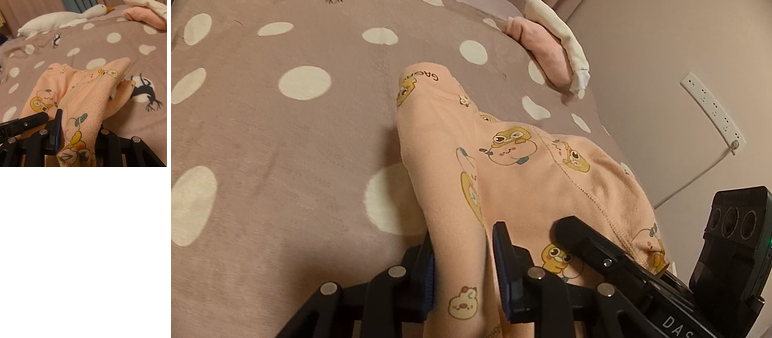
What's the distance to the white plush goose located at (63, 17) from the camera position?
A. 128.6 cm
B. 67.2 cm
Answer:
B
What's the distance to point (83, 147) from the camera position?
A. 0.6 cm
B. 6.2 cm
C. 2.9 cm
D. 1.3 cm
Answer:
B
What's the distance to point (146, 30) from the camera position?
A. 38.1 cm
B. 12.7 cm
C. 22.0 cm
D. 7.4 cm
Answer:
A
